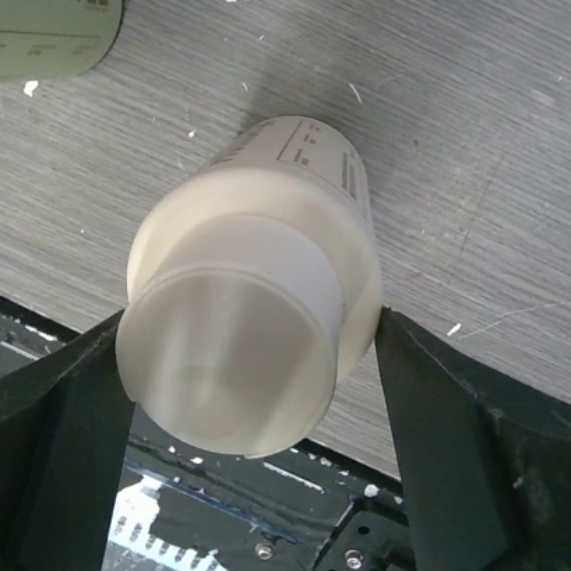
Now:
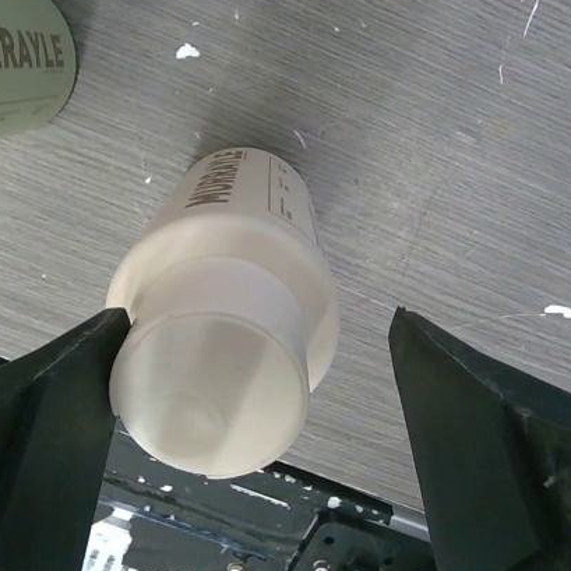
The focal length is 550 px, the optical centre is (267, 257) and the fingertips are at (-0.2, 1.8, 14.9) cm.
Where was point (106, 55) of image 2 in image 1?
out of view
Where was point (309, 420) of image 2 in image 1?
[348, 401]
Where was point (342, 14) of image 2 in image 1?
out of view
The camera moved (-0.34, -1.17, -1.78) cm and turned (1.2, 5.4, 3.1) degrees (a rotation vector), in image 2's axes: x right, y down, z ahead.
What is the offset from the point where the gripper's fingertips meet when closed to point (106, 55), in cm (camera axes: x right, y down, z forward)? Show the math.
Same point in image 1: out of view, so can't triangulate
Depth by eye ≈ 24.9 cm
Right of the camera = (x − centre x) × depth / focal length = (106 − 267) × 24.9 / 550 = -7.3 cm
Down from the camera = (y − centre y) × depth / focal length = (55 − 257) × 24.9 / 550 = -9.1 cm
Offset = (right, down, depth) − fingertips = (-7.3, -9.1, 24.9) − (-0.2, 1.8, 14.9) = (-7.1, -10.9, 10.0) cm
Between the fingers? no
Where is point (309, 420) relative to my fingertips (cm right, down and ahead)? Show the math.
Same point in image 1: (348, 401)
Lens distortion: small, but the parallax is too slight for a reliable depth
Depth by eye ≈ 31.3 cm
Right of the camera = (x − centre x) × depth / focal length = (309 − 267) × 31.3 / 550 = 2.4 cm
Down from the camera = (y − centre y) × depth / focal length = (420 − 257) × 31.3 / 550 = 9.3 cm
Offset = (right, down, depth) − fingertips = (2.4, 9.3, 31.3) − (-0.2, 1.8, 14.9) = (2.6, 7.5, 16.4) cm
Between the fingers? no
